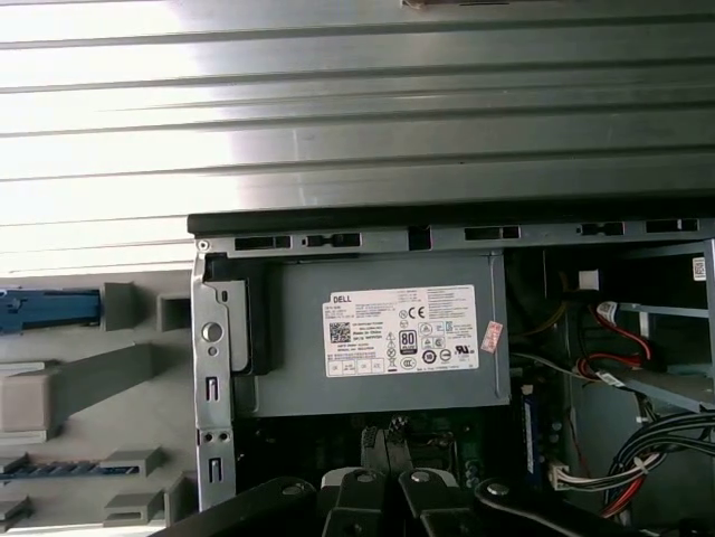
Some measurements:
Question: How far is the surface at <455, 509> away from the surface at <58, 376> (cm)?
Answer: 24 centimetres

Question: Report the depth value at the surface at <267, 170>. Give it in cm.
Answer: 38 centimetres

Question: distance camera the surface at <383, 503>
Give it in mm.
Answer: 97 millimetres

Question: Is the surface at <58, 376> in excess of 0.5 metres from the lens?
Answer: No

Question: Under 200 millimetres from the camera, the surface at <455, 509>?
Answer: Yes

